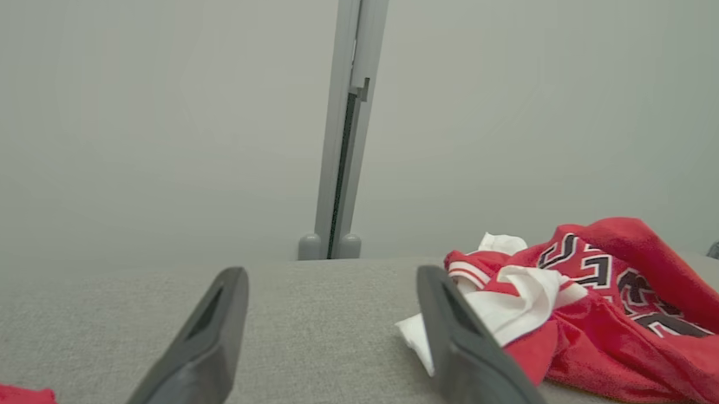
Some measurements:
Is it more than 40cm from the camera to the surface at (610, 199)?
yes

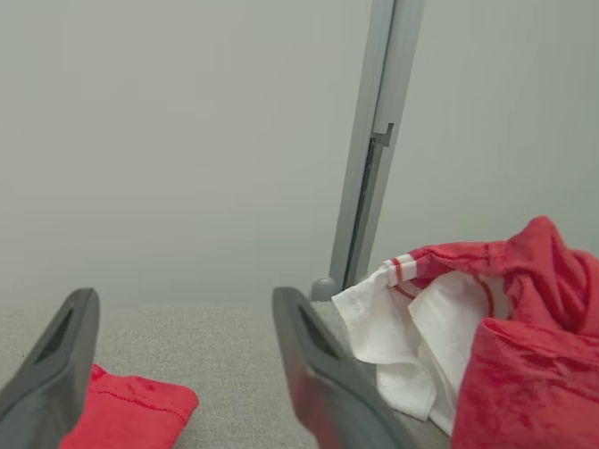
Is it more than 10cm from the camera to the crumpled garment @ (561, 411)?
yes

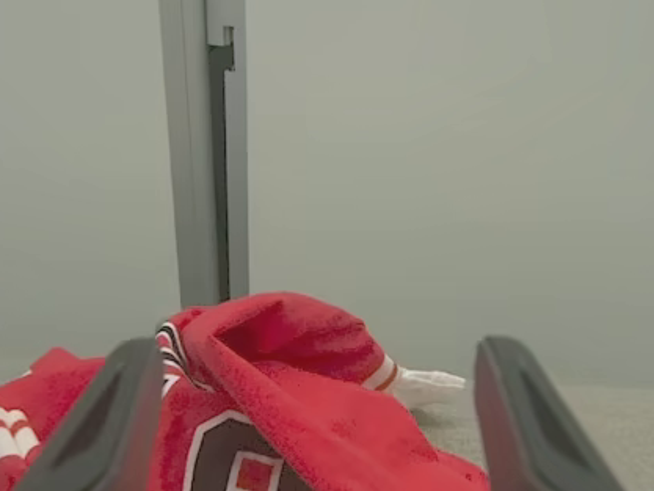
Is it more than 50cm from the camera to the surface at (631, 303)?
yes

